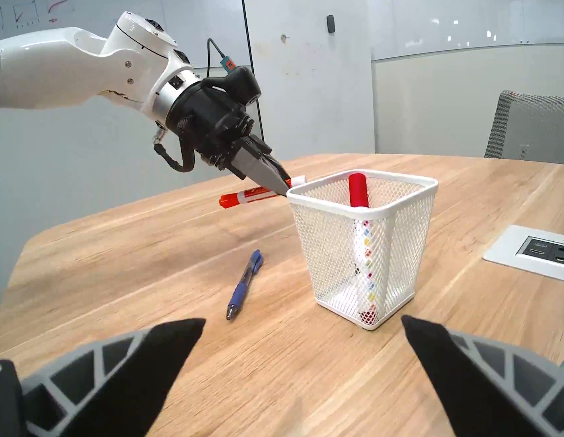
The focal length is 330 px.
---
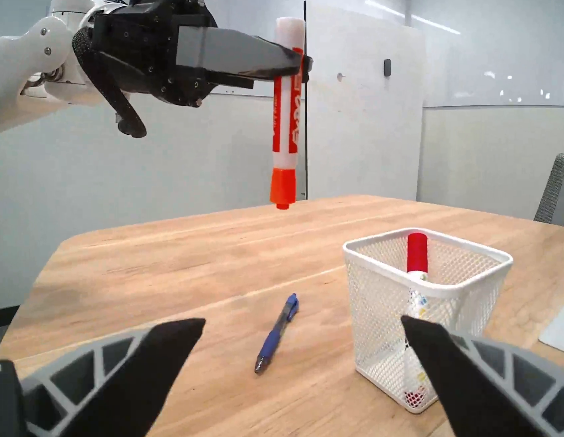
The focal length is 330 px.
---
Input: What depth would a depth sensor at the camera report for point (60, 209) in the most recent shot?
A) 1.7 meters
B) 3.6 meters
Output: A
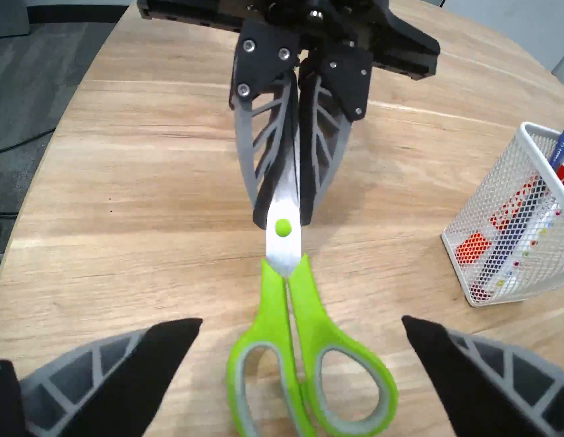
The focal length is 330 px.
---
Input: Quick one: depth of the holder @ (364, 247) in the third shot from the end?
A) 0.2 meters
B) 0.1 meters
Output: A
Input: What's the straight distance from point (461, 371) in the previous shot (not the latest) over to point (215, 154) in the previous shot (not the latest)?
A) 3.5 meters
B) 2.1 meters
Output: B
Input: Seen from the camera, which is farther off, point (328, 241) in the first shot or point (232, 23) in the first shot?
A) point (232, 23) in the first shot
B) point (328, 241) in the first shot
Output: A
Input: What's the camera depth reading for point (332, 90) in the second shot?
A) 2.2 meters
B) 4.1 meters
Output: A
